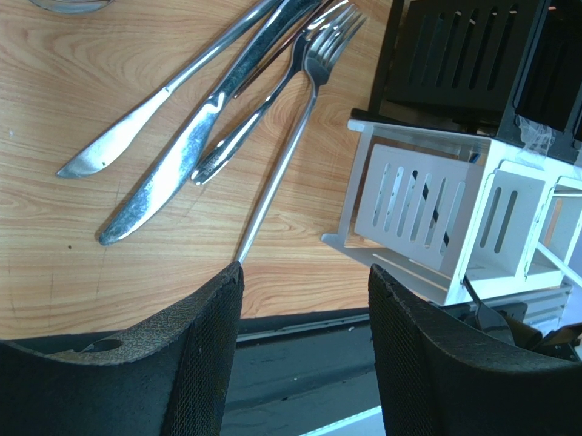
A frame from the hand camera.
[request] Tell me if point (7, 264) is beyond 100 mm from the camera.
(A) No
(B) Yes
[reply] B
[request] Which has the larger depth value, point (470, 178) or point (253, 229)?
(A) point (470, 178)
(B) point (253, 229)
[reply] B
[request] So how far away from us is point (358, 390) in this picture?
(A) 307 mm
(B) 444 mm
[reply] B
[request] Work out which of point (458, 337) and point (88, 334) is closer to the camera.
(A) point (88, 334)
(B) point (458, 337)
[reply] B
